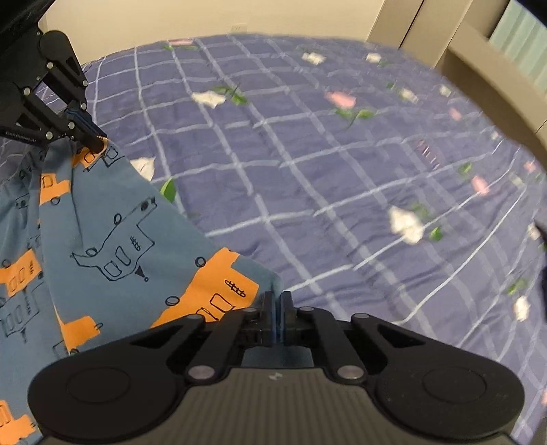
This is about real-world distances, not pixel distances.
From the spot at pixel x=312, y=145 to the spot at pixel x=289, y=158 it is 4.0 cm.
The distance from the camera to the spot at pixel x=467, y=189 is 32.3 cm.
Relative to the spot at pixel x=154, y=347, the spot at pixel x=265, y=135 is further back by 19.8 cm.
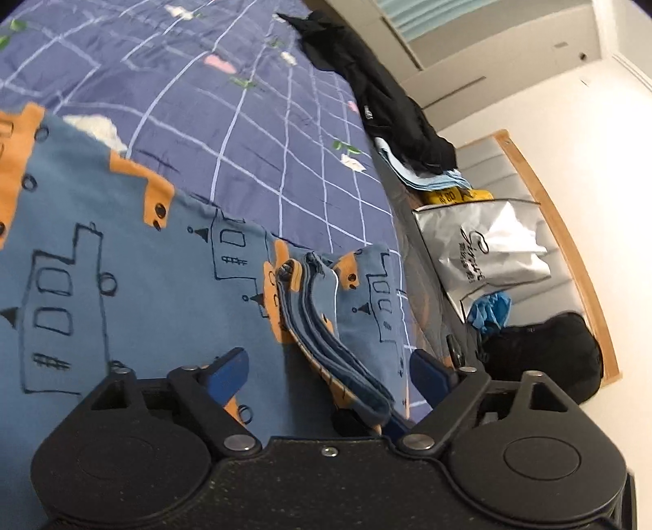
From the spot at pixel x=350, y=113 to the spot at pixel x=220, y=393 it is 54.1 cm.
The distance from the camera to the spot at pixel x=505, y=343 is 85.4 cm.
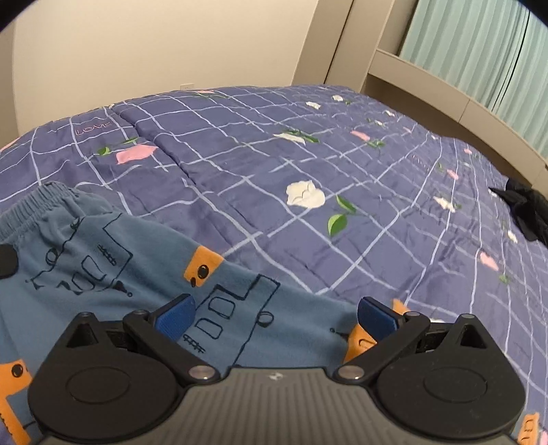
From the spot at pixel x=177, y=267 to the spot at pixel x=260, y=314 it is 5.6 cm.
The distance from the camera to the spot at pixel x=362, y=45 is 127.3 cm.
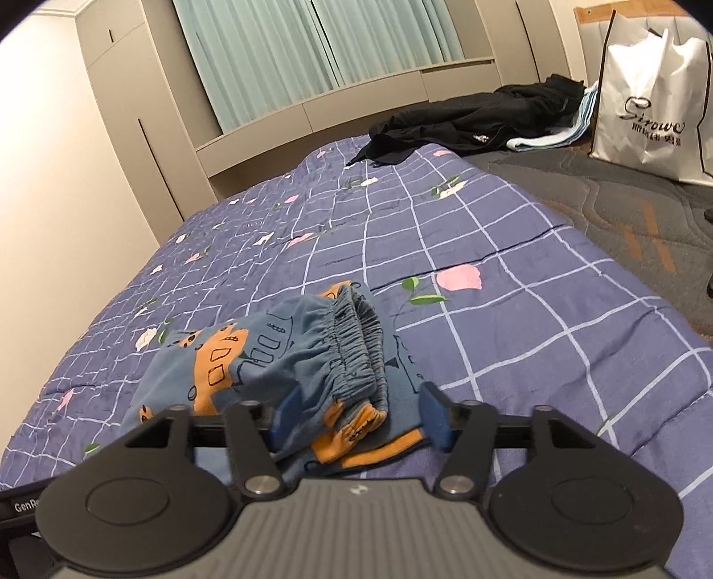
From the spot at pixel x=622, y=309 to the spot at pixel x=350, y=439 it is 18.5 cm.
The distance from the camera to the spot at pixel x=120, y=275 is 151.5 cm.
